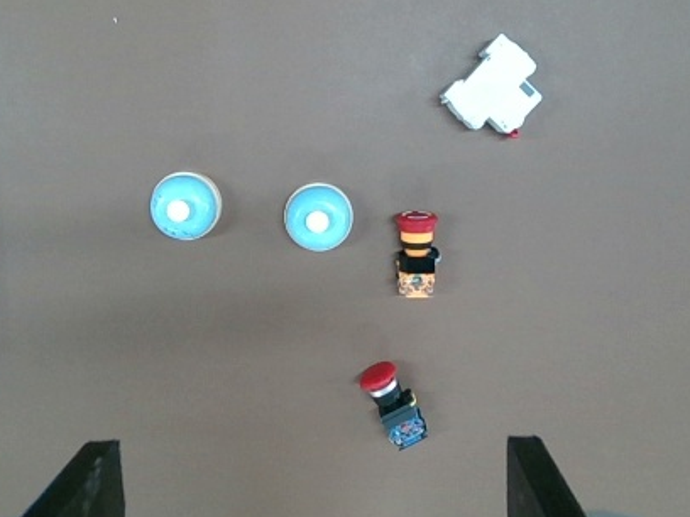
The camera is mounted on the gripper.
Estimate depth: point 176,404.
Estimated at 66.4 cm.
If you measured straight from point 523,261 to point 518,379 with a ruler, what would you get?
I'd say 12.0 cm.
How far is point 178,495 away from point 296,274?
Around 26.3 cm.
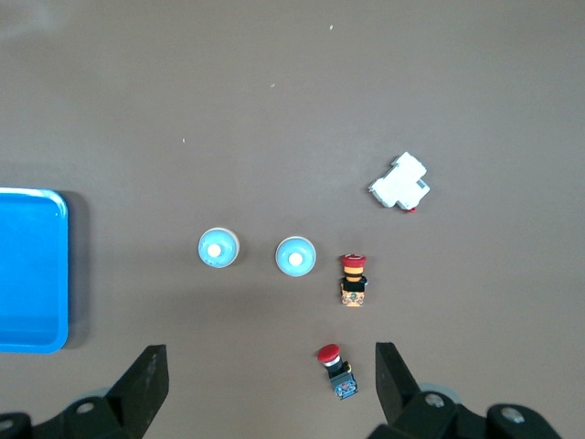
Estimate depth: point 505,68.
Estimated at 54.3 cm.
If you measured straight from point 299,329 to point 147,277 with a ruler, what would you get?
I'd say 26.4 cm.
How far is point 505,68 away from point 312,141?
Around 32.0 cm.
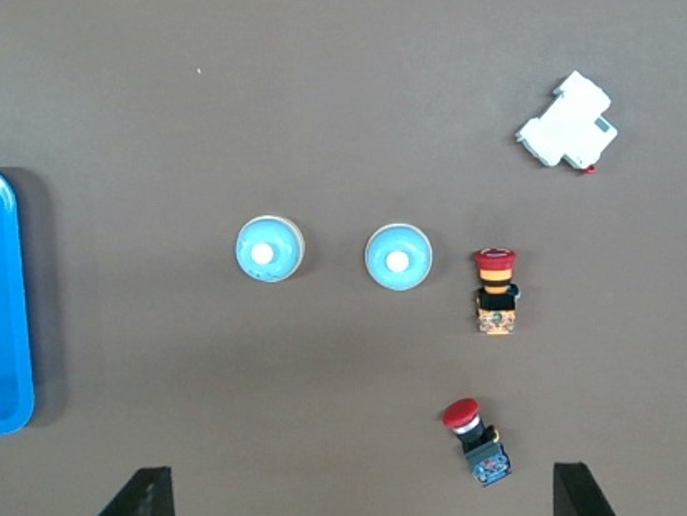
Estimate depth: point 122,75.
Estimated at 63.3 cm.
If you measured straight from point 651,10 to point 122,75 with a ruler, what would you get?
I'd say 49.8 cm.
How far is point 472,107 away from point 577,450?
Around 35.3 cm.
